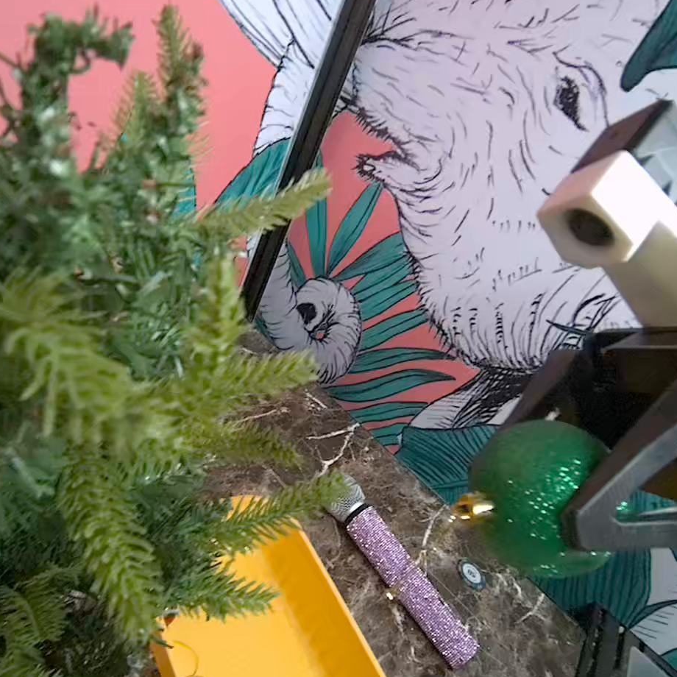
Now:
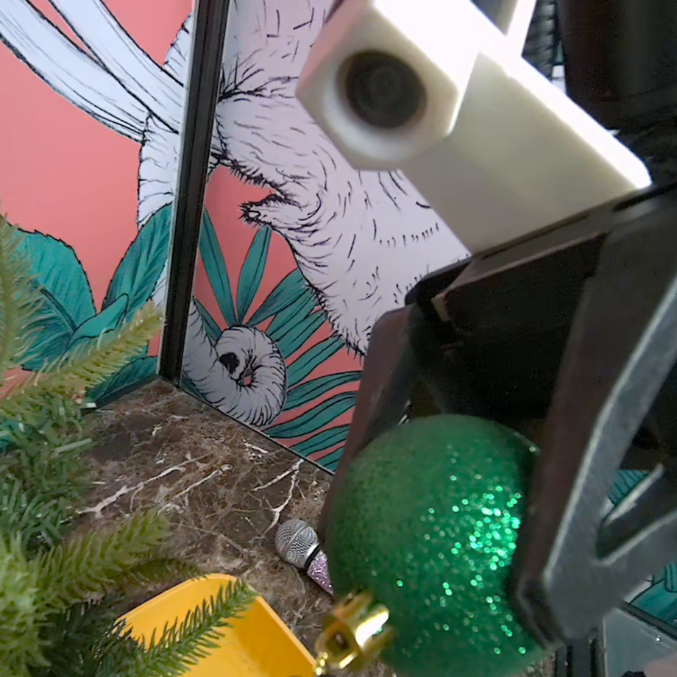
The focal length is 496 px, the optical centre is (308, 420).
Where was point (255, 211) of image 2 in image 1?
[371, 165]
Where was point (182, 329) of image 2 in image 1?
[268, 268]
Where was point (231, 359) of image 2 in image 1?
[309, 310]
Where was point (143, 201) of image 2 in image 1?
[264, 129]
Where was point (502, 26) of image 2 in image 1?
moved
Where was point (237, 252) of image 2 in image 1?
[341, 203]
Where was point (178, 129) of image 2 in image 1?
[314, 64]
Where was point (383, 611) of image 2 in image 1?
moved
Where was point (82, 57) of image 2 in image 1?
out of view
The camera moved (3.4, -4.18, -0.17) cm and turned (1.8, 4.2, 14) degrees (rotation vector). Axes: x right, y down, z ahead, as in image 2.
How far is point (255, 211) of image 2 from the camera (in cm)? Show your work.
Same point in image 1: (371, 165)
Lens distortion: small, but non-square pixels can throw off triangulation
Estimated depth ≈ 76.3 cm
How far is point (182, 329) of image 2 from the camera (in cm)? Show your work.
Same point in image 1: (268, 268)
Lens distortion: small, but non-square pixels can throw off triangulation
Estimated depth ≈ 90.5 cm
